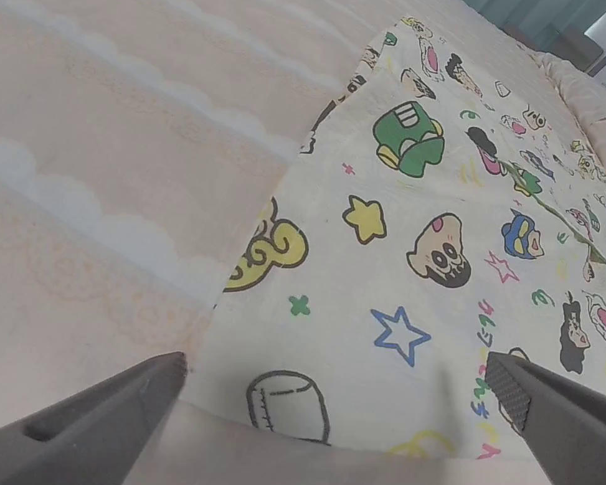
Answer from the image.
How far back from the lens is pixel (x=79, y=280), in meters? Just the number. 0.087
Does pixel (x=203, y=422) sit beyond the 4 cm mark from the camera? Yes
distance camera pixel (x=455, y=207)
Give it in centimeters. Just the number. 17.4
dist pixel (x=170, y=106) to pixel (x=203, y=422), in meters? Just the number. 0.125
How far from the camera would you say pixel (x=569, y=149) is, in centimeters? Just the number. 44.3
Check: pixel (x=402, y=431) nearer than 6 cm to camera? No
